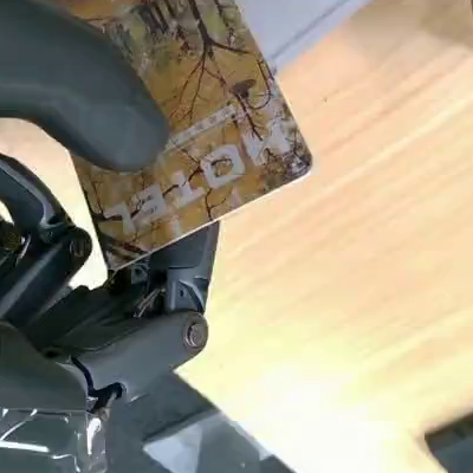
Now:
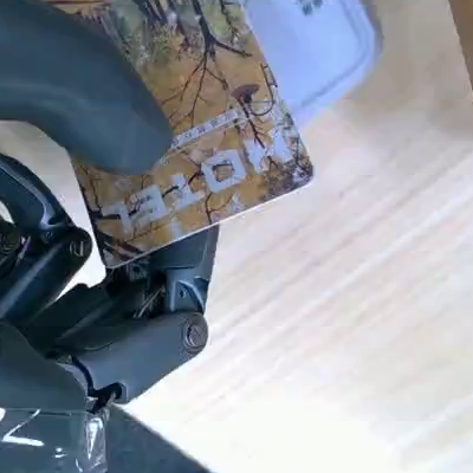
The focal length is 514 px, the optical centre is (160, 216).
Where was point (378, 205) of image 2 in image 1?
[365, 113]
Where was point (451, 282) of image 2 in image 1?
[433, 201]
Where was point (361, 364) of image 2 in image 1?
[338, 282]
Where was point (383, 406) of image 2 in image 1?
[358, 327]
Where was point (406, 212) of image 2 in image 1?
[392, 123]
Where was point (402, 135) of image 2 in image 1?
[393, 38]
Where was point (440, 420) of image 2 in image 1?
[413, 345]
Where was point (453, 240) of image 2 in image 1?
[438, 157]
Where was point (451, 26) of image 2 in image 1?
out of view
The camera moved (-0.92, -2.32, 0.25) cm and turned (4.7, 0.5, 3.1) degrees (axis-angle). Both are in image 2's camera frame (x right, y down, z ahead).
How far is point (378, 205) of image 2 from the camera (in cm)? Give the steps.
Same point in image 1: (365, 113)
Lens distortion: small
With the camera's turn undone = (365, 113) rotated by (-4.7, -0.5, -3.1) degrees = (352, 146)
Shift in y = 146 - 205 = -59 px
Pixels from centre = 146 - 216 = -70 px
Depth = (focal length * move down - pixels from centre * move ahead) / shift = (514 * (-2.32) - (-70) * 0.25) / (-59) = (-1192.48 - (-17.5)) / (-59) = -1174.98 / (-59) = 19.9 cm
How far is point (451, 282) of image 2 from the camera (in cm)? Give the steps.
Same point in image 1: (433, 201)
Lens distortion: small
With the camera's turn undone = (433, 201) rotated by (-4.7, -0.5, -3.1) degrees = (427, 229)
Shift in y = 229 - 282 = -53 px
Pixels from centre = 229 - 216 = 13 px
Depth = (focal length * move down - pixels from centre * move ahead) / shift = (514 * (-2.32) - 13 * 0.25) / (-53) = (-1192.48 - 3.25) / (-53) = -1195.73 / (-53) = 22.6 cm
